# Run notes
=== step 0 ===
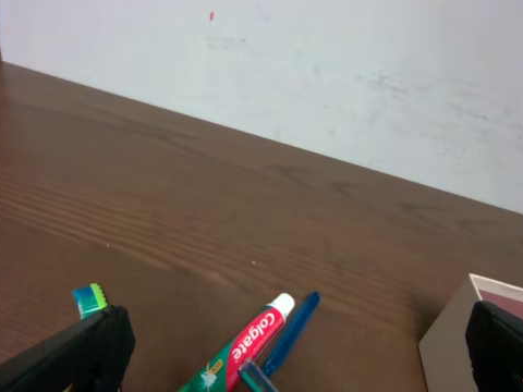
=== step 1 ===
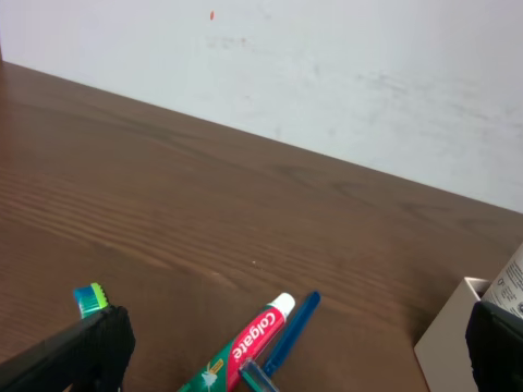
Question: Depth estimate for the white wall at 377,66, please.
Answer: 529 mm

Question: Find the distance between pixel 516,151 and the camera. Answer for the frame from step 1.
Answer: 548 mm

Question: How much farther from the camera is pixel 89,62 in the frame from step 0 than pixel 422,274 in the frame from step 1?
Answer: 225 mm

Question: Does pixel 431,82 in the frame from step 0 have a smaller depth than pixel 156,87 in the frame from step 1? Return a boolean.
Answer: true

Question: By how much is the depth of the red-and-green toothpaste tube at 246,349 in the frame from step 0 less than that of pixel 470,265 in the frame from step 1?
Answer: 177 mm

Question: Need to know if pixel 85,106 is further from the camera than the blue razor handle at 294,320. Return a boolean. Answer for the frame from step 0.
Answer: true

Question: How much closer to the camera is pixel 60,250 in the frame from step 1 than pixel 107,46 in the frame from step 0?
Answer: 279 mm

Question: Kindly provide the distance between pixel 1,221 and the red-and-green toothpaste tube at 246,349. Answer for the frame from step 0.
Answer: 255 mm

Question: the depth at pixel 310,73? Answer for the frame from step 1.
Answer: 556 mm

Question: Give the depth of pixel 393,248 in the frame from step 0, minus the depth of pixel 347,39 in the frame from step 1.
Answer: -90 mm

